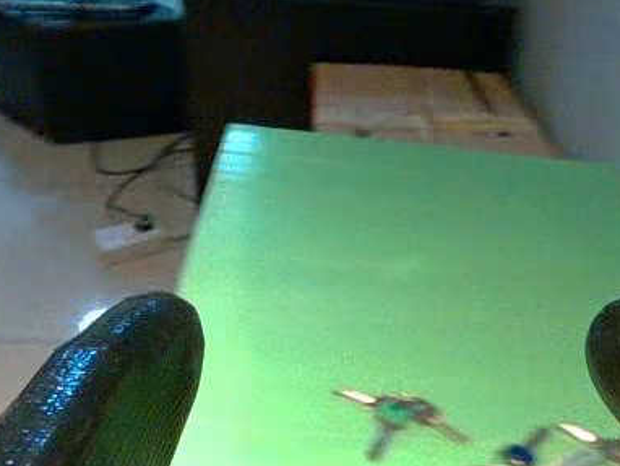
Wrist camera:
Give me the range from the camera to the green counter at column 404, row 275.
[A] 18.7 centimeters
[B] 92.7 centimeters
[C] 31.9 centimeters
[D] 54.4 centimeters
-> D
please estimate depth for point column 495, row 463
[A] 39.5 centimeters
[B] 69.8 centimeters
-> A
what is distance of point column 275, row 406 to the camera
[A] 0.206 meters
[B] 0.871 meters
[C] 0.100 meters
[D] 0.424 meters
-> D
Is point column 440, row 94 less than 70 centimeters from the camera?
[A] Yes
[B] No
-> B
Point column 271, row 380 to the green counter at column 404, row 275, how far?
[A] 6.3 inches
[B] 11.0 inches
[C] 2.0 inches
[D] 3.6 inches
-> A
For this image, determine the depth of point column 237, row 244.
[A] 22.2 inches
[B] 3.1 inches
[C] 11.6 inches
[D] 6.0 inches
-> A
